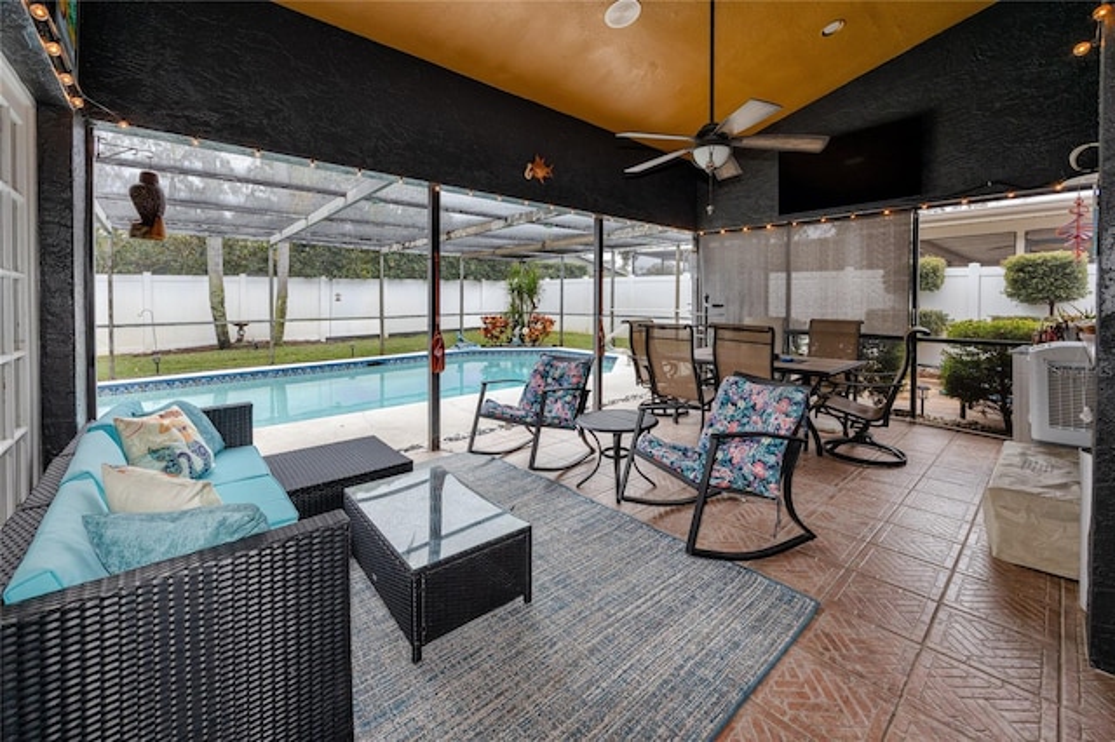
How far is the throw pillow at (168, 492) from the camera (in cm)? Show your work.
Endpoints: (103, 490), (219, 495)
Physical size ≈ 36.9 cm
Size in pixels = √((219 − 103)² + (495 − 490)²) = 116 px
Focal length ≈ 520 px
Distance = focal length × physical size ÷ size in pixels = 520 × 36.9 ÷ 116 = 165.4 cm
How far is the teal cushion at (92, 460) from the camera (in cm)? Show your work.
Endpoints: (69, 462), (126, 462)
Physical size ≈ 22.1 cm
Size in pixels = 126 − 69 = 57 px
Distance = focal length × physical size ÷ size in pixels = 520 × 22.1 ÷ 57 = 201.6 cm
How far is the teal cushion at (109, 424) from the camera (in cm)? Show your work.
Endpoints: (137, 399), (111, 439)
Physical size ≈ 24.7 cm
Size in pixels = √((137 − 111)² + (439 − 399)²) = 48 px
Distance = focal length × physical size ÷ size in pixels = 520 × 24.7 ÷ 48 = 267.6 cm
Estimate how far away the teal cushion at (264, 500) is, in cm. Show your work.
Endpoints: (215, 487), (298, 519)
Physical size ≈ 40.1 cm
Size in pixels = √((298 − 215)² + (519 − 487)²) = 89 px
Distance = focal length × physical size ÷ size in pixels = 520 × 40.1 ÷ 89 = 234.3 cm
